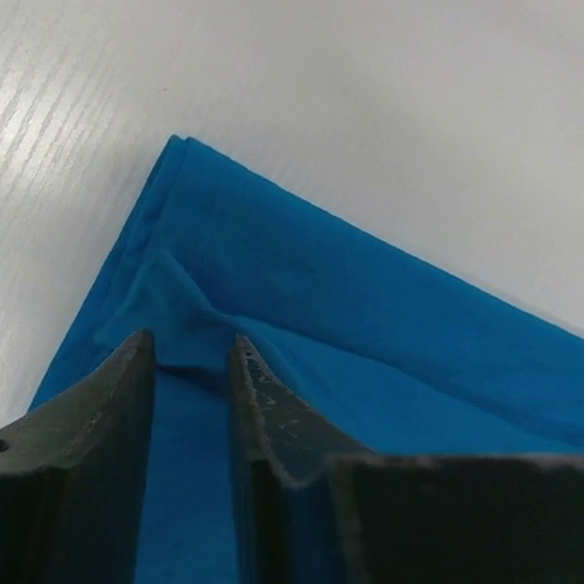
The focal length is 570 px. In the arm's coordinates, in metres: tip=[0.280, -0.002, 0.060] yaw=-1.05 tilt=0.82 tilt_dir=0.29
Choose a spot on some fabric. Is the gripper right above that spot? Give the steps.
Fabric: at (444, 375)
Where the gripper would land: (164, 316)
Offset right in the picture ≈ 0.112 m
Offset up in the picture ≈ -0.027 m
Picture right, in the arm's axes = (cos(yaw), sin(yaw)) = (cos(-1.05), sin(-1.05)) = (0.498, -0.867)
Picture up, in the arm's axes = (-sin(yaw), cos(yaw)) = (0.867, 0.498)
Move = offset right * picture right + offset up * picture up = 0.112 * (0.498, -0.867) + (-0.027) * (0.867, 0.498) = (0.032, -0.111) m
New position = tip + move = (0.280, -0.002) + (0.032, -0.111) = (0.312, -0.113) m
Distance to move = sqrt(0.032^2 + (-0.111)^2) = 0.116 m
Lined up (within 0.02 m)? 0.116 >= 0.02, so no
